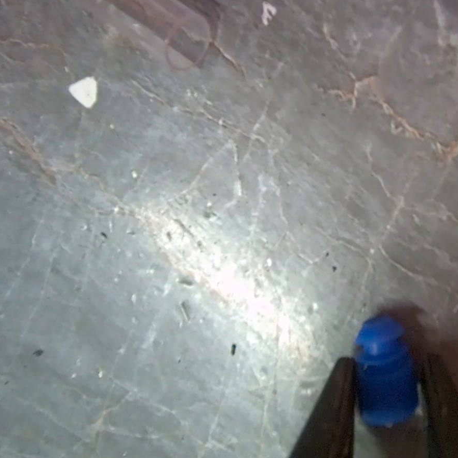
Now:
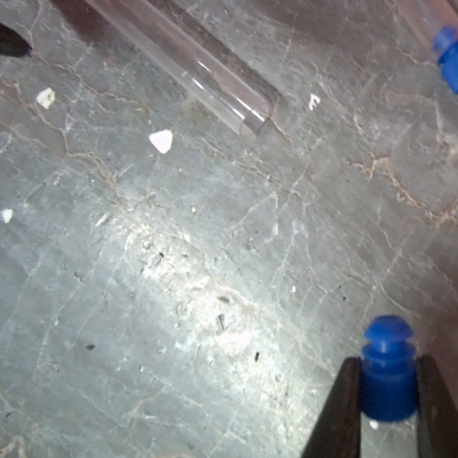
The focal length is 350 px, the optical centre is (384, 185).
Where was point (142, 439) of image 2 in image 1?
[111, 454]
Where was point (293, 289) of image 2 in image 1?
[269, 262]
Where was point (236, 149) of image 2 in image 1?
[176, 91]
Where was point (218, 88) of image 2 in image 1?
[141, 10]
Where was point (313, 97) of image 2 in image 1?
[267, 8]
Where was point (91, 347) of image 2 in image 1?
[39, 352]
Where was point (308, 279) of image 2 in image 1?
[286, 248]
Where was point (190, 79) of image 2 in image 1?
[107, 5]
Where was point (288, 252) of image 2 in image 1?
[257, 215]
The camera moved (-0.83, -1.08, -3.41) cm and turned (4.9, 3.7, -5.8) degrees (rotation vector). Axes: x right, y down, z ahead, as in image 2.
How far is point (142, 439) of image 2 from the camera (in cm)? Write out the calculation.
Same point in image 1: (111, 454)
Lens distortion: small, but non-square pixels can throw off triangulation
Depth by eye ≈ 12.8 cm
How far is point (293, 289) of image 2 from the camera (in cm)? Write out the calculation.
Same point in image 1: (269, 262)
Lens distortion: small, but non-square pixels can throw off triangulation
Depth by eye ≈ 13.2 cm
